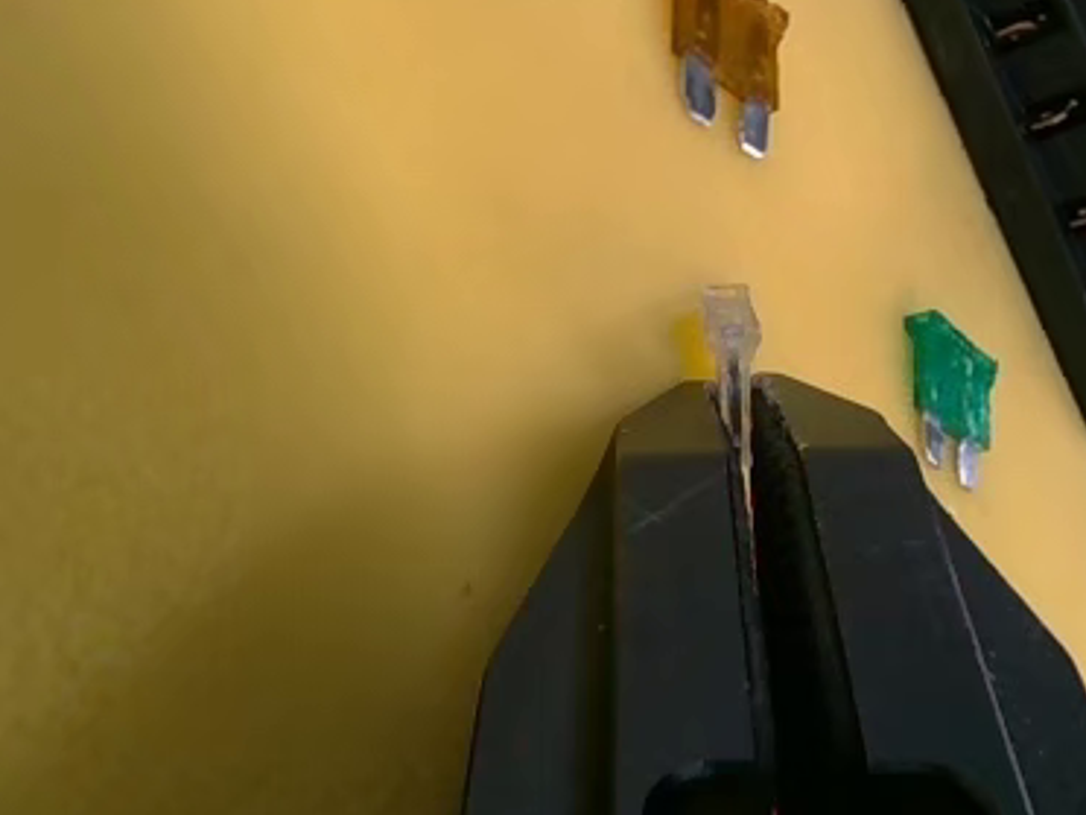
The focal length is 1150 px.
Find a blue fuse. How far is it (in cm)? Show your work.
Pixel: (956, 375)
Edges: (948, 320), (968, 485)
Span in the image = sqrt((968 - 948)^2 + (485 - 320)^2) = 166 px
True span: about 2.1 cm
Depth = focal length * true span / span in the image = 1150 * 2.1 / 166 = 14.5 cm
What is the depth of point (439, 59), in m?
0.09
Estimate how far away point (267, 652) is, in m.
0.07
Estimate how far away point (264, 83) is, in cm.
7.7
